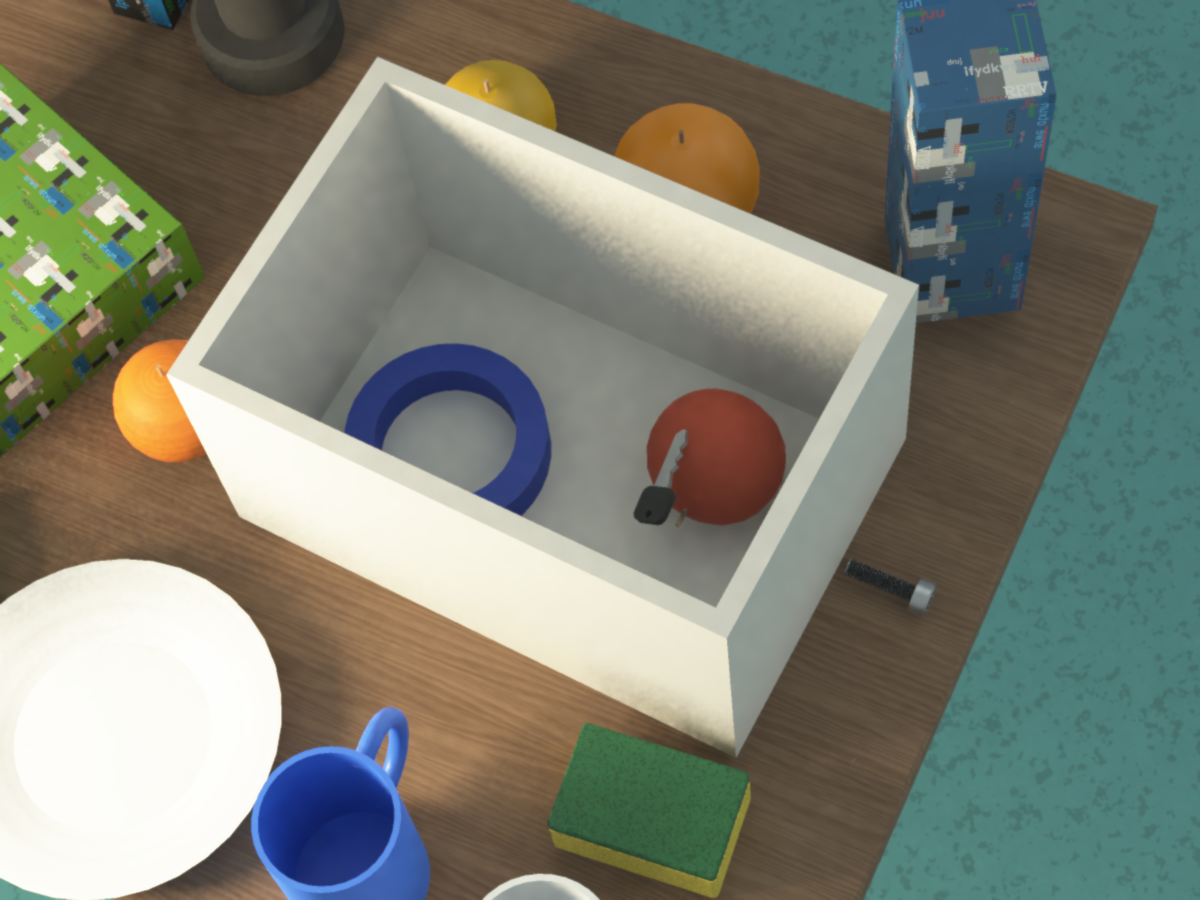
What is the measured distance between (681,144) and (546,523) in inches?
8.47

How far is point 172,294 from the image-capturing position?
1.391 meters

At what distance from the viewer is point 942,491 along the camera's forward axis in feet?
4.321

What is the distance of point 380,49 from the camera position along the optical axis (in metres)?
1.464

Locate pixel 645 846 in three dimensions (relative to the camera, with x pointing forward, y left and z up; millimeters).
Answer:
(1208, -22, -193)

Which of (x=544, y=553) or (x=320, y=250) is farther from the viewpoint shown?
(x=320, y=250)

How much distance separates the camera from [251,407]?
117.7 centimetres

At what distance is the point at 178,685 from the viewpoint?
1298 millimetres

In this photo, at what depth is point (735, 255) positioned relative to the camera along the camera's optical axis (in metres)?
1.222

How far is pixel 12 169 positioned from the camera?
4.507ft

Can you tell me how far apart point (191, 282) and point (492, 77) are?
20.5 centimetres

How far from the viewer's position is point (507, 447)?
4.409ft

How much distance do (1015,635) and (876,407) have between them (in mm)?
1074

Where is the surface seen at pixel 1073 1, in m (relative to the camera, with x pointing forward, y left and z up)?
(2.525, -0.481, 0.455)

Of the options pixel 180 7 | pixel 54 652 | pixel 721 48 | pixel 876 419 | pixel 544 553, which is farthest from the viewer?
pixel 721 48

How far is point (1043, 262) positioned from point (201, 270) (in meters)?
0.469

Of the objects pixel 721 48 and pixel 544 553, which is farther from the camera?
pixel 721 48
